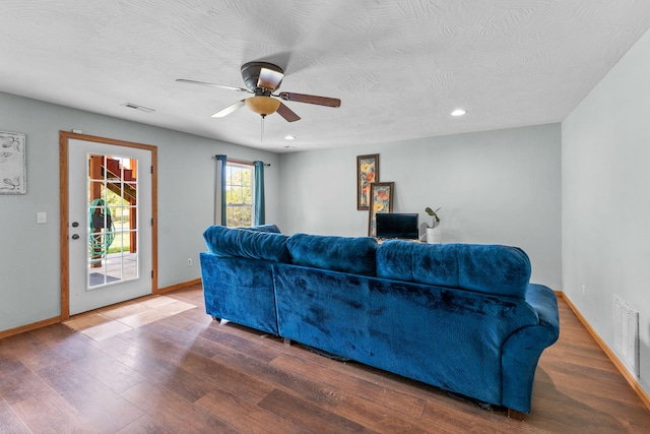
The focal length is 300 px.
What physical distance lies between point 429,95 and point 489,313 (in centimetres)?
215

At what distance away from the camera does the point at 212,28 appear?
182cm

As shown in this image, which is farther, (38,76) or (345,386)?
(38,76)

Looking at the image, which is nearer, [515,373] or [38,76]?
[515,373]

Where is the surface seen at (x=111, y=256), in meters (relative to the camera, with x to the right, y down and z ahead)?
(-2.67, 0.50, 3.73)

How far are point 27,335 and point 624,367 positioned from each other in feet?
16.7

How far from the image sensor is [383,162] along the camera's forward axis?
5246mm

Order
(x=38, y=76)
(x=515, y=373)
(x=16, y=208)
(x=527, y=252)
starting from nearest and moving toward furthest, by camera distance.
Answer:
(x=515, y=373), (x=38, y=76), (x=16, y=208), (x=527, y=252)

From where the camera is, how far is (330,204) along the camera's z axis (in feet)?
19.3

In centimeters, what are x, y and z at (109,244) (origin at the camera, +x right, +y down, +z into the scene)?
(-267, 34, 370)

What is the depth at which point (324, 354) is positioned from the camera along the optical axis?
250cm

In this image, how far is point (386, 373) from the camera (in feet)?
7.32

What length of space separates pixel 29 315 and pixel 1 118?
1.96m

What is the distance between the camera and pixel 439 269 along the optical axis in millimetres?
1884

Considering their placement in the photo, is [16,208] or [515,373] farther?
[16,208]

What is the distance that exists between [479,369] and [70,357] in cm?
311

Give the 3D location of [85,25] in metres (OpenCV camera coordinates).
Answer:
(-1.43, -1.14, 1.79)

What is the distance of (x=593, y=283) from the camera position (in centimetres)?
277

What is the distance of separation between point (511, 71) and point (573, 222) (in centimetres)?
208

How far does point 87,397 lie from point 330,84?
9.69ft

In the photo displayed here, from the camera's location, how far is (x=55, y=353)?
254 centimetres

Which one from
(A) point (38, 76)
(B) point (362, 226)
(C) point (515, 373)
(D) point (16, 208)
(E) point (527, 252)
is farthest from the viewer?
(B) point (362, 226)

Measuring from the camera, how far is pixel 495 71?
2.41 metres
